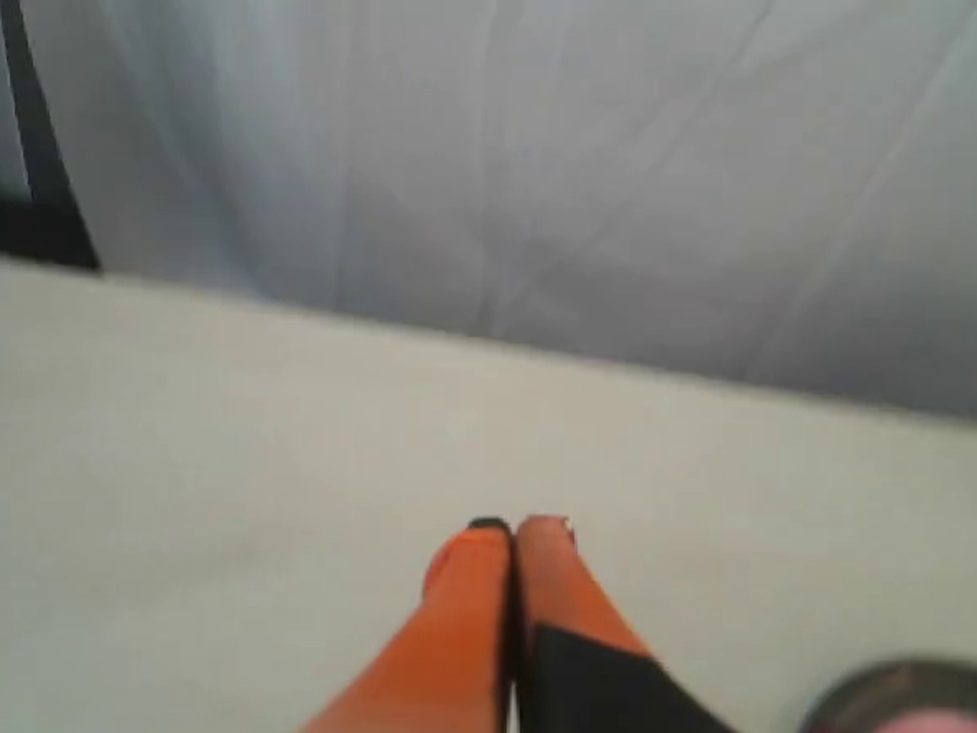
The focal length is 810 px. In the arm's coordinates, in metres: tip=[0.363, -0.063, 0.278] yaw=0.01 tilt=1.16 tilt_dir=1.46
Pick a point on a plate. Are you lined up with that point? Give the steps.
Plate: pixel (883, 695)
Where the gripper would land if it went straight down: below the picture
Gap right in the picture ≈ 0.290 m
Gap up in the picture ≈ 0.128 m
Picture right, in the arm's axes = (cos(yaw), sin(yaw)) = (cos(0.01), sin(0.01)) = (1.000, 0.010)
Picture up, in the arm's axes = (-sin(yaw), cos(yaw)) = (-0.010, 1.000)
Move = gap right × picture right + gap up × picture up = 0.290 × (1.000, 0.010) + 0.128 × (-0.010, 1.000) = (0.289, 0.131) m
Target = tip + move = (0.363, -0.063) + (0.289, 0.131) = (0.652, 0.068) m
Length of the move = √(0.289² + 0.131²) = 0.317 m
Lined up (within 0.02 m)? 0.317 ≥ 0.02, so no
